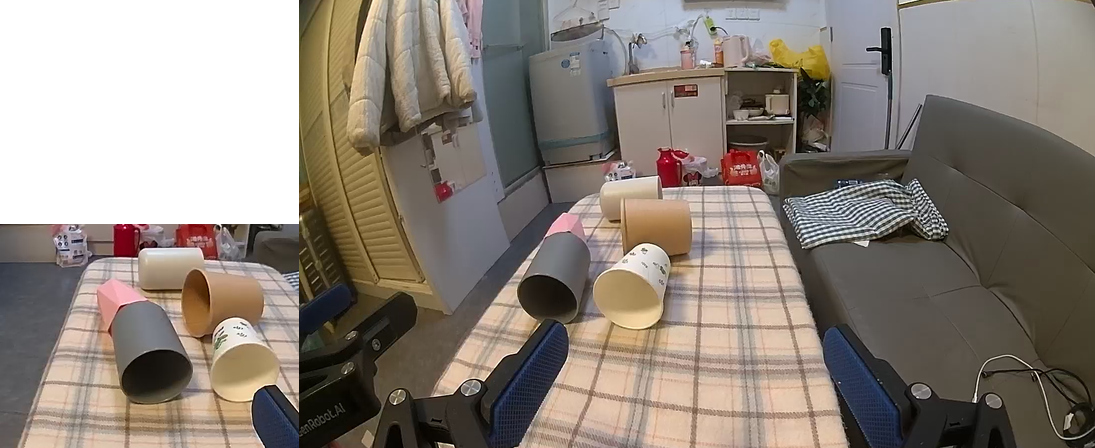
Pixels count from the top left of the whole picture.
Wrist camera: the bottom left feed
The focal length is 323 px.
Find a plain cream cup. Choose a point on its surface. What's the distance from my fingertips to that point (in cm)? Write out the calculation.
Where the fingertips would meet: at (118, 378), depth ≈ 13.1 cm
Plain cream cup: at (171, 268), depth ≈ 51.2 cm
Forward = object depth - fingertip depth = 51.2 - 13.1 = 38.1 cm
Right of the fingertips ≈ 8.5 cm
Down from the fingertips ≈ -7.7 cm
Total distance = √(forward² + right² + down²) = √(38.1² + 8.5² + (-7.7)²) = 39.8 cm
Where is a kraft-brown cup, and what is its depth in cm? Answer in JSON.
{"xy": [223, 301], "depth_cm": 38.4}
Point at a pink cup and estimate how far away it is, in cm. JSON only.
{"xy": [118, 301], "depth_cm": 39.3}
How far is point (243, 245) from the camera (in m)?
2.16
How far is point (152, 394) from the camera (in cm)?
32.6
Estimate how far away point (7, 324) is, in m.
1.41
